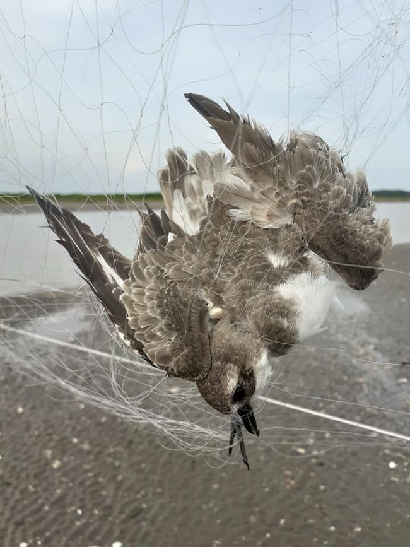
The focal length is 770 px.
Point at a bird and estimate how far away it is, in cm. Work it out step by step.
Location: (234, 257)
Edge pixels: (128, 343), (345, 169)
Apparent size = √((345 − 128)² + (343 − 169)²) = 278 px
True size ≈ 14.5 cm
Depth = focal length × true size ÷ apparent size = 770 × 14.5 ÷ 278 = 40.2 cm
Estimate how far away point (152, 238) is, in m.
0.417
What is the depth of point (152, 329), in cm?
42.2
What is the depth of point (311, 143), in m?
0.383
